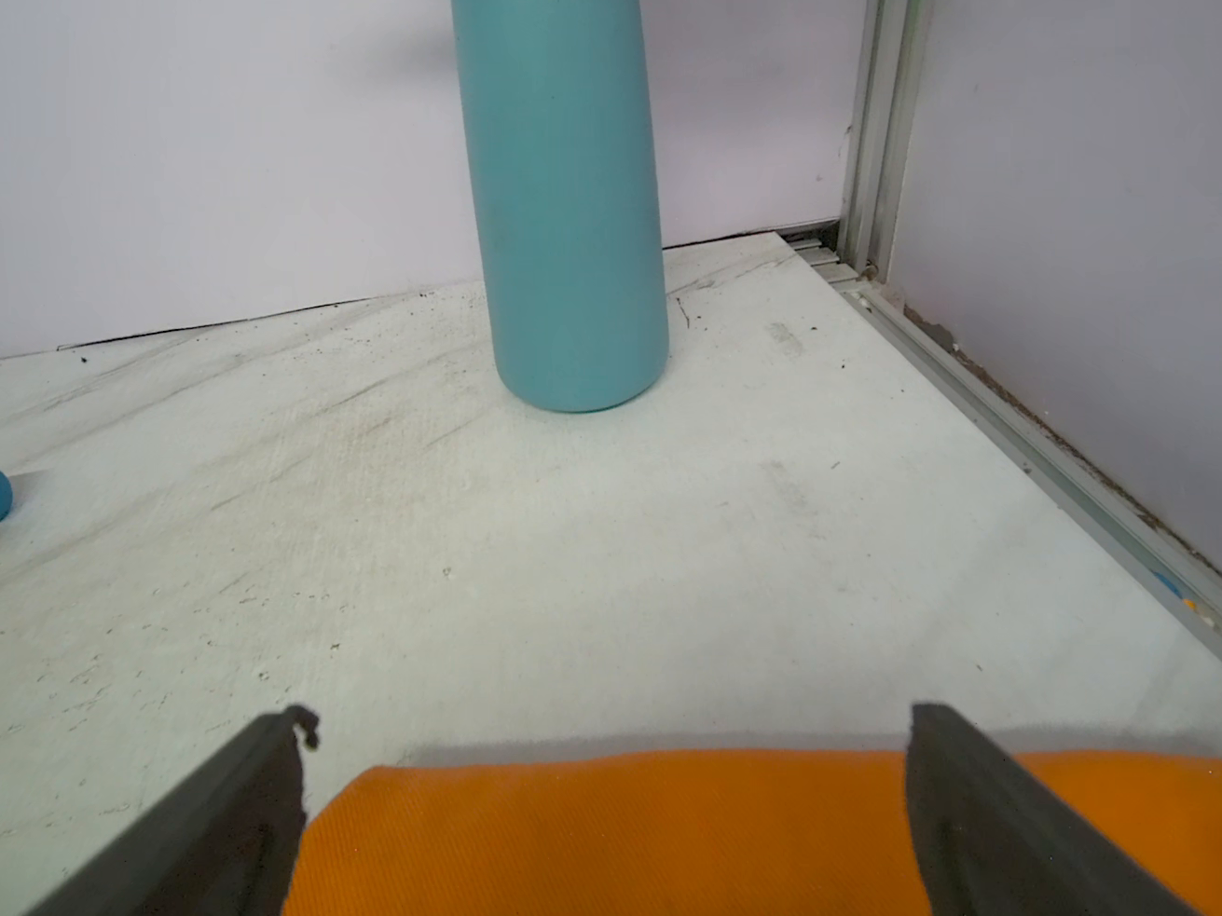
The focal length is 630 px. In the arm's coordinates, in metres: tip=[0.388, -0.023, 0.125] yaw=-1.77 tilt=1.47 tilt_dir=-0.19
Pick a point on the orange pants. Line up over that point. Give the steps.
Orange pants: at (632, 844)
Where the gripper would land: below the image
Error right in the image ≈ 0.001 m
Error up in the image ≈ 0.022 m
Image right, in the arm's axes = (cos(yaw), sin(yaw)) = (cos(-1.77), sin(-1.77)) = (-0.198, -0.980)
Image up, in the arm's axes = (-sin(yaw), cos(yaw)) = (0.980, -0.198)
Move = error right * image right + error up * image up = 0.001 * (-0.198, -0.980) + 0.022 * (0.980, -0.198) = (0.021, -0.005) m
Target = tip + move = (0.388, -0.023) + (0.021, -0.005) = (0.409, -0.028) m
Distance to move = sqrt(0.021^2 + (-0.005)^2) = 0.022 m
Lined up before moving (within 0.02 m)? 0.022 >= 0.02, so no
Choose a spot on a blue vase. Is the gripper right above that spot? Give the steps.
Blue vase: at (554, 147)
Where the gripper would land: below the image
Error right in the image ≈ -0.020 m
Error up in the image ≈ 0.239 m
Image right, in the arm's axes = (cos(yaw), sin(yaw)) = (cos(-1.77), sin(-1.77)) = (-0.198, -0.980)
Image up, in the arm's axes = (-sin(yaw), cos(yaw)) = (0.980, -0.198)
Move = error right * image right + error up * image up = -0.020 * (-0.198, -0.980) + 0.239 * (0.980, -0.198) = (0.238, -0.028) m
Target = tip + move = (0.388, -0.023) + (0.238, -0.028) = (0.626, -0.051) m
Distance to move = sqrt(0.238^2 + (-0.028)^2) = 0.240 m
Lined up (within 0.02 m)? 0.240 >= 0.02, so no
